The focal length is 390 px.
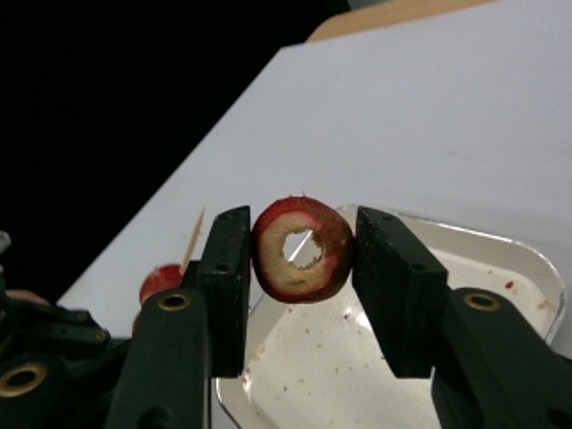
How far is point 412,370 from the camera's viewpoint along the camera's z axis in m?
0.077

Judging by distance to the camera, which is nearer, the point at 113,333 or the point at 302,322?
the point at 302,322

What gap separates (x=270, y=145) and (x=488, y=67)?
21.5cm

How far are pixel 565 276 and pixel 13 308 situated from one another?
29.4 centimetres

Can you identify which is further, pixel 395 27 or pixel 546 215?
pixel 395 27

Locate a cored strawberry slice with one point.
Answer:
(301,249)

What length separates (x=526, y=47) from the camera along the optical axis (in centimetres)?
28.8

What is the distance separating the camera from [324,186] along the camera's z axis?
0.324 metres

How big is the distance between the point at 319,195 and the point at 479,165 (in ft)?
0.398

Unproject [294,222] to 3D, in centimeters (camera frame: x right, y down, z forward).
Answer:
(0.2, 0.2, 8.4)

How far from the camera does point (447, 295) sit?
73 mm

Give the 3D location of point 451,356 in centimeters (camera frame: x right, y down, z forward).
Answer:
(2.8, 2.4, 6.6)

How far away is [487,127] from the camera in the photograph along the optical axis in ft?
0.858

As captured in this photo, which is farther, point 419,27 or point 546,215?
point 419,27

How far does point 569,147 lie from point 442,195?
69 mm

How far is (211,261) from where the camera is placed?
7.7 cm

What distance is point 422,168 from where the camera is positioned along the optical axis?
27.3cm

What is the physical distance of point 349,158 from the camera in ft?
1.079
